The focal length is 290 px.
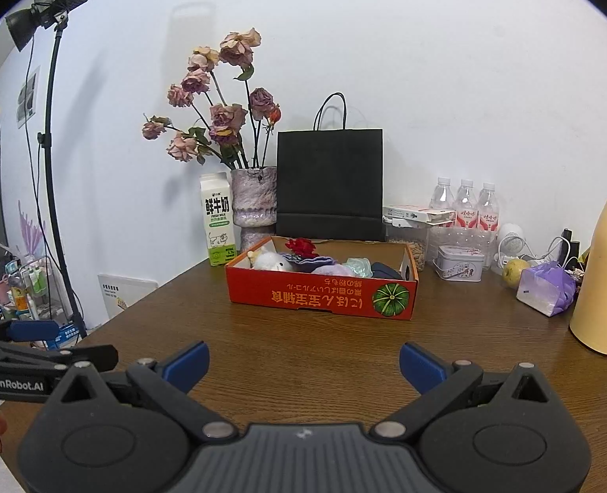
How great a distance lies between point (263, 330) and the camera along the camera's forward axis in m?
0.44

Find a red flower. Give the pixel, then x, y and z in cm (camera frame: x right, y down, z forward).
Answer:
[303, 247], at (0.0, 0.1, 52.1)

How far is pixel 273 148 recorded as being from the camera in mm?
797

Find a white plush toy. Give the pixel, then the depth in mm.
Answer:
(270, 261), 494 mm

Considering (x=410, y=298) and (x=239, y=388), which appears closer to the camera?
(x=239, y=388)

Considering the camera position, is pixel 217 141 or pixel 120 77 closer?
pixel 217 141

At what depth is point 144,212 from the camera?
3.214 feet

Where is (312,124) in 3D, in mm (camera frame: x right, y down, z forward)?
(23, -332, 747)

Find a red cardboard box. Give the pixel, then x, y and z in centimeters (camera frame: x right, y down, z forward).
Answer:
(323,296), at (3.2, 8.2, 47.5)

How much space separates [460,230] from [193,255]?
83.2 centimetres

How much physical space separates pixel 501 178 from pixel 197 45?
100.0cm

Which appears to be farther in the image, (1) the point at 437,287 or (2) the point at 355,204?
(2) the point at 355,204

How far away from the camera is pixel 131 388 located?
70 mm

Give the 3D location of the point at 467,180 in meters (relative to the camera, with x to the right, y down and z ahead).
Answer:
(0.409, -0.174, 0.642)

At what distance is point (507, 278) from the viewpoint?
53.6 cm

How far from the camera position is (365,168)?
2.048 feet

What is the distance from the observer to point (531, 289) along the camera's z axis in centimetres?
45.2

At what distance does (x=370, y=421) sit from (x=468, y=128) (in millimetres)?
715

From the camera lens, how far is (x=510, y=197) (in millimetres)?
638

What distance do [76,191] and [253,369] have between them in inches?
52.11
